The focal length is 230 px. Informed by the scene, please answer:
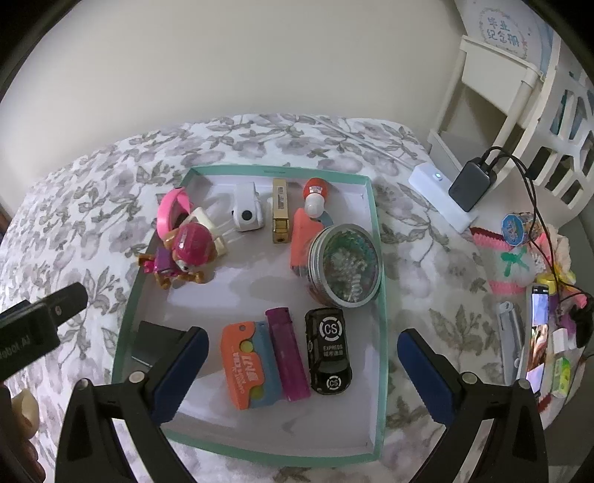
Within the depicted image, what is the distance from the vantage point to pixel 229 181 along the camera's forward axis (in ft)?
0.913

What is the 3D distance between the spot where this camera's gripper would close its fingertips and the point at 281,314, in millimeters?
64

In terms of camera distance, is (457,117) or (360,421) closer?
(360,421)

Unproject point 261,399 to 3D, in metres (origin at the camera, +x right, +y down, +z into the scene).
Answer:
(-0.030, 0.103, 0.148)

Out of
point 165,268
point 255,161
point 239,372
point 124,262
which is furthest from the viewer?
point 255,161

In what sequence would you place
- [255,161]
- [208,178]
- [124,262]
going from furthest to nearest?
[255,161], [208,178], [124,262]

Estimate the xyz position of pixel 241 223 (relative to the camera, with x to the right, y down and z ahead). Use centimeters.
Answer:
(-5.5, -3.7, 20.8)

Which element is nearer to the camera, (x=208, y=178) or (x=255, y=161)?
(x=208, y=178)

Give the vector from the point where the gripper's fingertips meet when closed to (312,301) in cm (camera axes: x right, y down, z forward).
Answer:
(1.0, 0.0, 8.0)

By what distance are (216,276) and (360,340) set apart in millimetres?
150

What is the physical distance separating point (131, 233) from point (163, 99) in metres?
0.343

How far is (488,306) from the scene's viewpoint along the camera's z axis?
21.2 centimetres

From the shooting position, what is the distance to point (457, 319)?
0.204 metres

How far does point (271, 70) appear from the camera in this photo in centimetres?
32.7

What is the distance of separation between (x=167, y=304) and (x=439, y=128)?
630mm

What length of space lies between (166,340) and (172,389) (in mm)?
107

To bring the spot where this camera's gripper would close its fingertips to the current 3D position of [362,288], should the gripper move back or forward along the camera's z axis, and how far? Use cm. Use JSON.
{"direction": "forward", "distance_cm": 5.7}

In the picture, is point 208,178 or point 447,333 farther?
point 208,178

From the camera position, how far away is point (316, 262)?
0.167 metres

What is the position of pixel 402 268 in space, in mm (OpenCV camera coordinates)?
(112, 7, 233)

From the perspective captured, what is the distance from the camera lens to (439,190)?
26.9cm

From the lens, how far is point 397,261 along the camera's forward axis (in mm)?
238

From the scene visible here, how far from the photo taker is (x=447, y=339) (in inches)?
7.64

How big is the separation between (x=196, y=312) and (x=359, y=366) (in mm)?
156

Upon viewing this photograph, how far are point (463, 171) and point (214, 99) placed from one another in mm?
469

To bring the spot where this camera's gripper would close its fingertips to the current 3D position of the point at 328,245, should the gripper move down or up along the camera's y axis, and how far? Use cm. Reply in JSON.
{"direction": "up", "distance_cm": 4.9}

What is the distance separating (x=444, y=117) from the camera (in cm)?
38.5
